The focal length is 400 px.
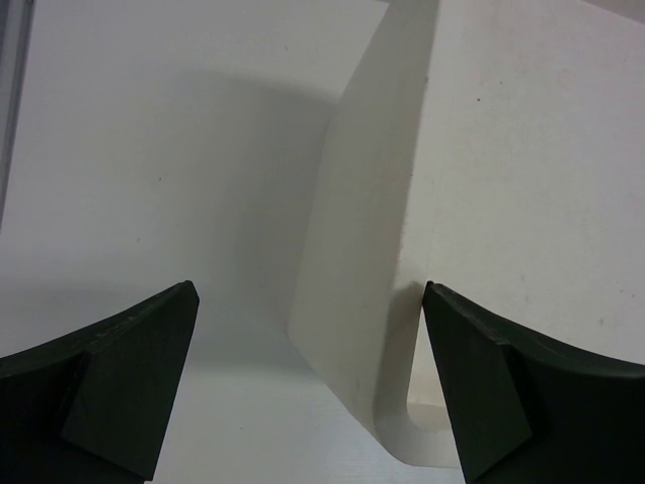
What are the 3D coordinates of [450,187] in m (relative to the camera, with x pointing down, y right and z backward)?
(-0.028, 0.063, -0.201)

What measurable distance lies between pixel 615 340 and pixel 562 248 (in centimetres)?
5.8

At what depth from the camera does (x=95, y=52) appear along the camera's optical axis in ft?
1.317

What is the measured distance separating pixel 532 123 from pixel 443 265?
96mm

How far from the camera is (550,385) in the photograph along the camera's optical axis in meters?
0.066

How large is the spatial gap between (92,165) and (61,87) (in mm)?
86

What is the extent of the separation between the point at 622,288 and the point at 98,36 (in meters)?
0.501

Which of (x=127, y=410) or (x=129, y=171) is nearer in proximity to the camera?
(x=127, y=410)

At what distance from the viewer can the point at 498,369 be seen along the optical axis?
3.37 inches

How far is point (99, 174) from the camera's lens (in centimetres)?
39.1

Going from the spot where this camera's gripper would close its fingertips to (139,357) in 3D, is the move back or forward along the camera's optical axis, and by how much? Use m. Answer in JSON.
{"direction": "back", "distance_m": 0.044}

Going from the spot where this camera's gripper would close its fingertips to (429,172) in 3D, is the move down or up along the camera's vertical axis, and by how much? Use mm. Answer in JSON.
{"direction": "up", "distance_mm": 47}

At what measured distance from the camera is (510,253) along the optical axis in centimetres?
20.5

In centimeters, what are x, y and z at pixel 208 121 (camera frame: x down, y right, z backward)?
(-12.8, -12.5, -41.7)

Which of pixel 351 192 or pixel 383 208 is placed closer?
pixel 383 208

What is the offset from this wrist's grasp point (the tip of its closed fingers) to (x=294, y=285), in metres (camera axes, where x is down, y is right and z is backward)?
(0.028, -0.027, -0.269)

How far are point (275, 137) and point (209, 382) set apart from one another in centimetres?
26.4

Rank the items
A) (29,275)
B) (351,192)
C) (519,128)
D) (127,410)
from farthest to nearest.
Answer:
(29,275) > (351,192) > (519,128) > (127,410)

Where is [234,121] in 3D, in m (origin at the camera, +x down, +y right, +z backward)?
(-0.129, -0.099, -0.423)

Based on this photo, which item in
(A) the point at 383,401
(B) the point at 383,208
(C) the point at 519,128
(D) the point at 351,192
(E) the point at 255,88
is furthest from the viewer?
(E) the point at 255,88

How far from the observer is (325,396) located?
413 mm

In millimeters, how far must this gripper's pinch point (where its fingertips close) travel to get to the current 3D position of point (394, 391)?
50

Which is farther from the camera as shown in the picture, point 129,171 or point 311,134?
point 311,134

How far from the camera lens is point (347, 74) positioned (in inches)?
17.89

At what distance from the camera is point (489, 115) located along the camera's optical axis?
0.209 meters

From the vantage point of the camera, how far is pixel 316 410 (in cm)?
41.0

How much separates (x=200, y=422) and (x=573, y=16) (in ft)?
1.442
